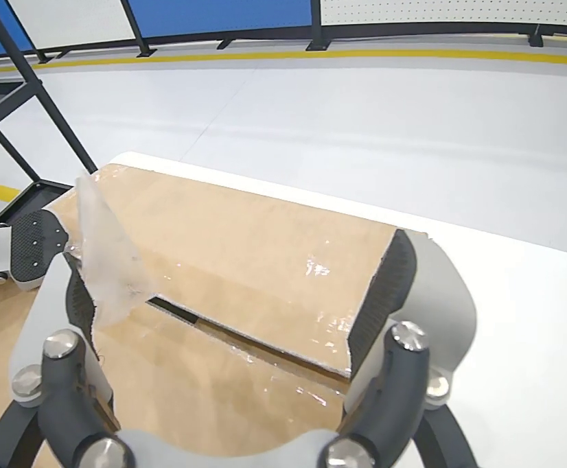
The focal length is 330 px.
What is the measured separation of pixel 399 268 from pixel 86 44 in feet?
11.01

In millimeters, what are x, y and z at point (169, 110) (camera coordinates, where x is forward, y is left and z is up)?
(1843, 672, 698)

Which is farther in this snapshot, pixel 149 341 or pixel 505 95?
pixel 505 95

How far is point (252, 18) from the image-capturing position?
6.914 ft

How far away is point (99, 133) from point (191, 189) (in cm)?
189.5

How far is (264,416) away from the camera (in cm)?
15.5

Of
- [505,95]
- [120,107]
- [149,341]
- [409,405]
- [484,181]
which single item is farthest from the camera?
[120,107]

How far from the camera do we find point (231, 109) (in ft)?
5.76

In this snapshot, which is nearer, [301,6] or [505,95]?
[505,95]

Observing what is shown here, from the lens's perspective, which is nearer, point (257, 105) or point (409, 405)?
point (409, 405)

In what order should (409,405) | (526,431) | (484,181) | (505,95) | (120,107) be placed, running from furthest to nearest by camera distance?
(120,107) > (505,95) > (484,181) > (526,431) > (409,405)

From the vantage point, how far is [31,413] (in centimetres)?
6.9

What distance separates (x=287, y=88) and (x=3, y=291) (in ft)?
5.91

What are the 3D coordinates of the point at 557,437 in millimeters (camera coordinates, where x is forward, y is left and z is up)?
(289, -225, -167)

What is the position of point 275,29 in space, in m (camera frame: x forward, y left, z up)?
(2.120, 0.056, 1.319)

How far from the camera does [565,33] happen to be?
1.69 meters

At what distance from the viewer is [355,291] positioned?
191 millimetres

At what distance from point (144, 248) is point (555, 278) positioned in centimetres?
41.4

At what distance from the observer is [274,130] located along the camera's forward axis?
5.202 feet

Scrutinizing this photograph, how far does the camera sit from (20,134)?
1.94 meters

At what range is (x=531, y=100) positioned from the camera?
4.887 feet

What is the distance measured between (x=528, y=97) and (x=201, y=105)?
1578mm

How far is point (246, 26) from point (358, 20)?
734 mm
